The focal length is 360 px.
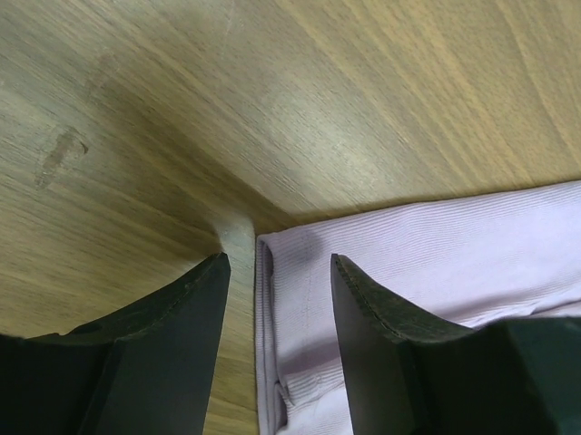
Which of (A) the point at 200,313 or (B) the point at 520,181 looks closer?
(A) the point at 200,313

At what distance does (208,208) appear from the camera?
14.5 centimetres

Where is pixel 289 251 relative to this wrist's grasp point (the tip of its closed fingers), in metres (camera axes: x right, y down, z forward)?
(0.004, -0.003, 0.014)

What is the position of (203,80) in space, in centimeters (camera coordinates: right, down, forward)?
(-3.1, -5.0, 12.5)

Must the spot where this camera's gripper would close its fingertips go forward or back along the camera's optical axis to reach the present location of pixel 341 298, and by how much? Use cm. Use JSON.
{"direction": "back", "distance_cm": 3.7}

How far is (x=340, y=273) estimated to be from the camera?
117 millimetres

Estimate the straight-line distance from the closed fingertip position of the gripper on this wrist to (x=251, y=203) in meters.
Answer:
0.027

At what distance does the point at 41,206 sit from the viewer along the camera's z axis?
0.408ft

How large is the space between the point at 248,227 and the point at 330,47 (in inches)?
3.14

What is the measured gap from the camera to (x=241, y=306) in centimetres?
17.2

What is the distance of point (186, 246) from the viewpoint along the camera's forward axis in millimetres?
149

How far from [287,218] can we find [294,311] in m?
0.051

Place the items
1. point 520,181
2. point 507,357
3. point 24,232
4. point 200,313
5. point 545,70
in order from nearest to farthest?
point 507,357, point 200,313, point 24,232, point 545,70, point 520,181

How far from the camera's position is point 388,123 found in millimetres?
156

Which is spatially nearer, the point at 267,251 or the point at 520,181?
the point at 267,251

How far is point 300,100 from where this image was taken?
0.139m

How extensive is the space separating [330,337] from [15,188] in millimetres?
156

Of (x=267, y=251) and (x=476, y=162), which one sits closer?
(x=267, y=251)

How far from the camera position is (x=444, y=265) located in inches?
8.22

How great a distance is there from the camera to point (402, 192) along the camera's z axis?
0.577 feet

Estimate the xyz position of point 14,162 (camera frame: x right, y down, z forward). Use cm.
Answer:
(-9.2, -2.0, 11.6)

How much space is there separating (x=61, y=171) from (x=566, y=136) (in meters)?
0.248

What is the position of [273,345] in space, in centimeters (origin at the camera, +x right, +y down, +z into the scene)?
(-1.0, 6.5, 18.7)

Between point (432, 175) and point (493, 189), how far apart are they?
0.047 m

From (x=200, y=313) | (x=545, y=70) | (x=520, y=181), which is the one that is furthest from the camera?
(x=520, y=181)

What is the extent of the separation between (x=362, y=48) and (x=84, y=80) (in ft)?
0.328

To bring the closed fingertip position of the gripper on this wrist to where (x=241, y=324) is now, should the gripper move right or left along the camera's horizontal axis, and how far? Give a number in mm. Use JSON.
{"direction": "left", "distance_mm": 20}
